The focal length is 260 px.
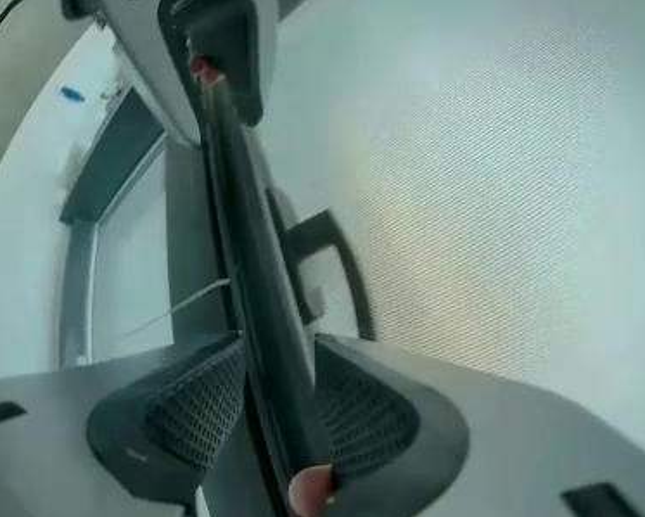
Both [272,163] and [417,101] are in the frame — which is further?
[272,163]

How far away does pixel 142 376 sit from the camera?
0.063 metres

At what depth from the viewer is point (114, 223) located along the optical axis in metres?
0.560

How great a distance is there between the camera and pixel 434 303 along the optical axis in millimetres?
179

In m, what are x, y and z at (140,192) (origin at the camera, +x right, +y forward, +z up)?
(-0.428, 0.510, 0.144)

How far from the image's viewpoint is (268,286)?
0.171 meters

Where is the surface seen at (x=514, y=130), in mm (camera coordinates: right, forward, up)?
(145, 159, 86)

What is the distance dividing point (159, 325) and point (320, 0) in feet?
1.980

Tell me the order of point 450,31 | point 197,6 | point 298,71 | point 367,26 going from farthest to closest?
1. point 298,71
2. point 367,26
3. point 450,31
4. point 197,6

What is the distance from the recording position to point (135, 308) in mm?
458

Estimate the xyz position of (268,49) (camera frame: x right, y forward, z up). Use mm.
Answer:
(-31, 130, 133)

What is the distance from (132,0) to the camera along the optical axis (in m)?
0.056

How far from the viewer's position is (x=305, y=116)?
0.844 ft

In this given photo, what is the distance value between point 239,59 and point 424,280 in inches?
7.84

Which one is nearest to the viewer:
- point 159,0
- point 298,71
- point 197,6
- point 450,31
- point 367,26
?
point 159,0

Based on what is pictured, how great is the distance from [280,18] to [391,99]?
0.285 metres

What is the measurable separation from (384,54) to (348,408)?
29.3 centimetres

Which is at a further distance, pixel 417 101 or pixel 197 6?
pixel 417 101

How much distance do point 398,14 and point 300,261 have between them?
0.288m

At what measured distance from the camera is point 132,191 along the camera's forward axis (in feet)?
1.761

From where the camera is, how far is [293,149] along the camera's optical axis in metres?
0.257

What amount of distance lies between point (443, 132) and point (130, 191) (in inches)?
27.20

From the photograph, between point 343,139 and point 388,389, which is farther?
point 343,139
